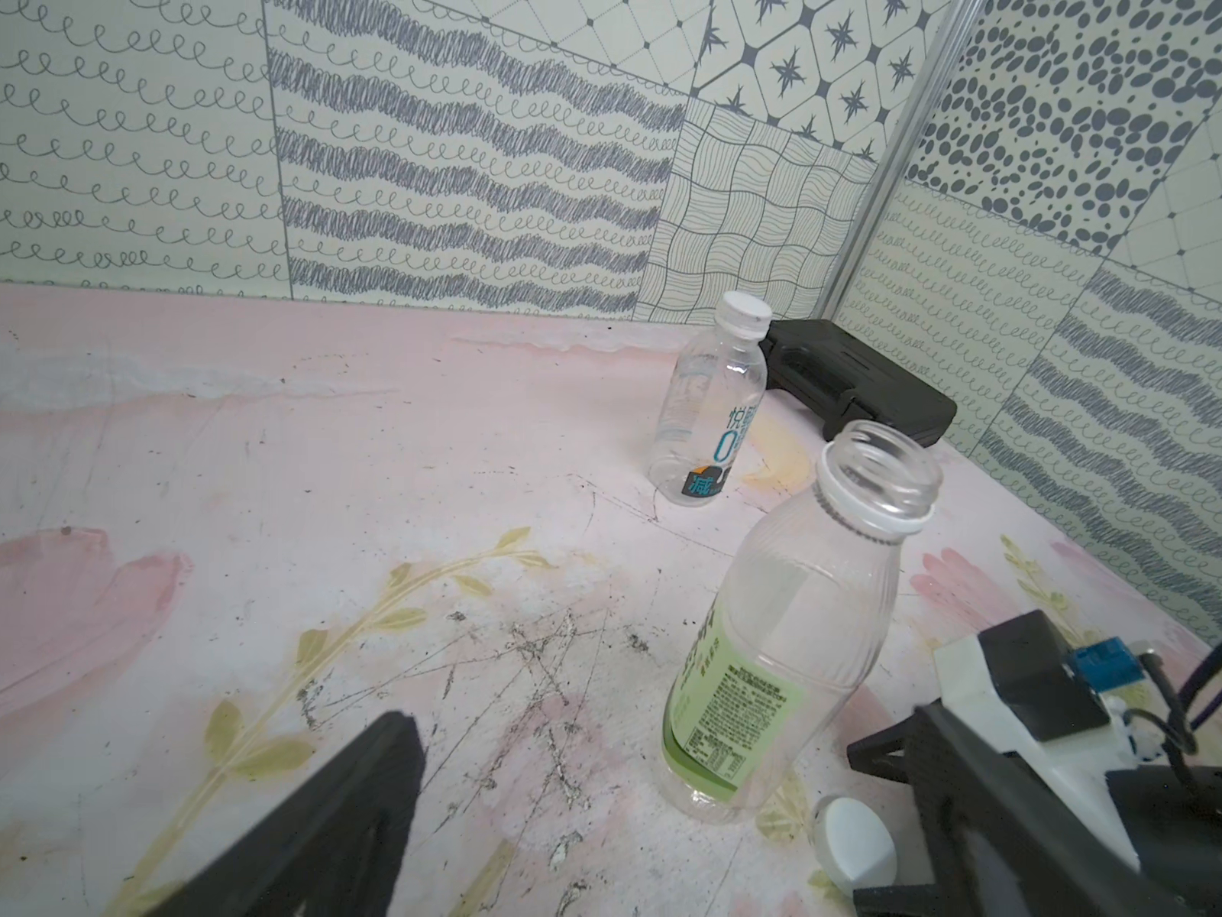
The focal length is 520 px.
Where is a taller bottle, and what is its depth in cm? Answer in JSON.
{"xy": [716, 390], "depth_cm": 39.1}
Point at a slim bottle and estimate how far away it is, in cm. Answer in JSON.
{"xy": [792, 635], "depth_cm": 18.7}
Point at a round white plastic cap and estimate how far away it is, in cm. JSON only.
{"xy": [853, 842], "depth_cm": 26.1}
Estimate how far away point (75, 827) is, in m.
0.193
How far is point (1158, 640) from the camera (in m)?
0.499
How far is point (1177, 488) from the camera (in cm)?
58.8
